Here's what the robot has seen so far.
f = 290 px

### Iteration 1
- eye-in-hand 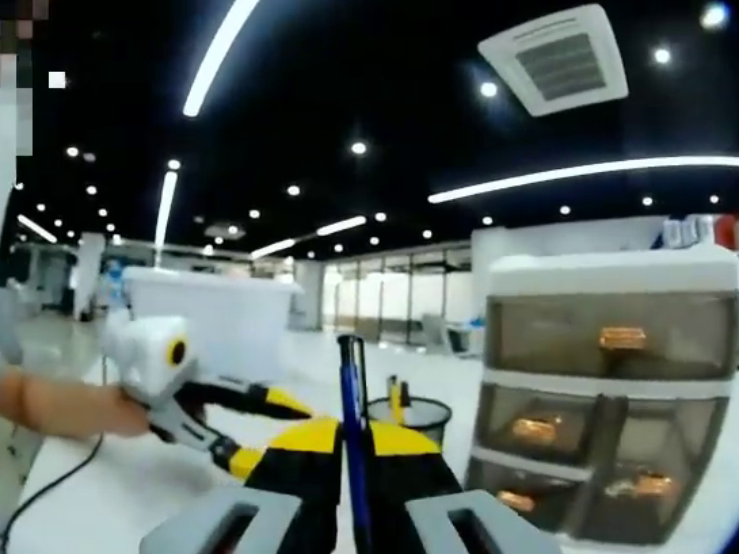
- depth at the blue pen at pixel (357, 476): 0.3 ft
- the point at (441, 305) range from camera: 17.0 ft

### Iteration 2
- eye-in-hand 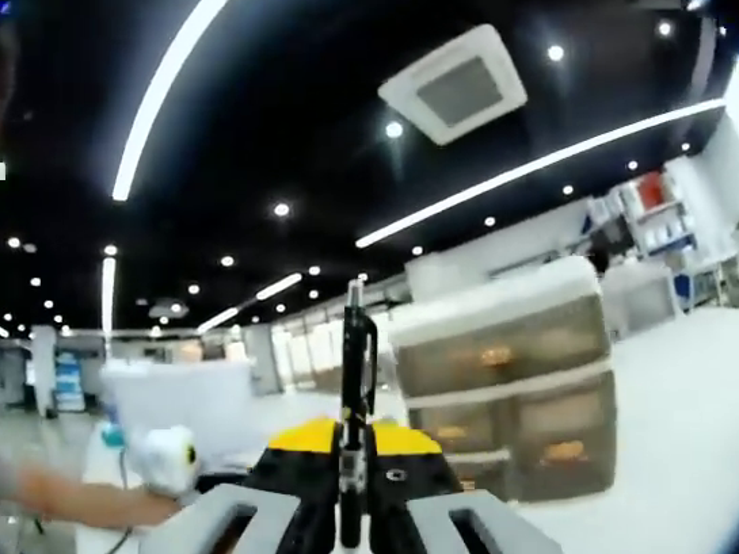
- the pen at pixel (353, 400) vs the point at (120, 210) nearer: The pen at pixel (353, 400)
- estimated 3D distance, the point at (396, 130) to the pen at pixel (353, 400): 8.1 ft
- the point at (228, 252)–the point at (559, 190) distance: 16.7 ft
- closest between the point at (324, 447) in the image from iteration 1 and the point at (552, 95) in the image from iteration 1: The point at (324, 447) in the image from iteration 1
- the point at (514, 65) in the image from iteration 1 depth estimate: 4.4 ft
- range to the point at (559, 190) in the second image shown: 12.2 ft
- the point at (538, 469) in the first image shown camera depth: 0.5 ft
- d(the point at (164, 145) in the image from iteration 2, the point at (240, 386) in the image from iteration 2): 7.2 ft
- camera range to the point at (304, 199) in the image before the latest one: 13.8 ft
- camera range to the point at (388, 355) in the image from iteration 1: 3.6 ft
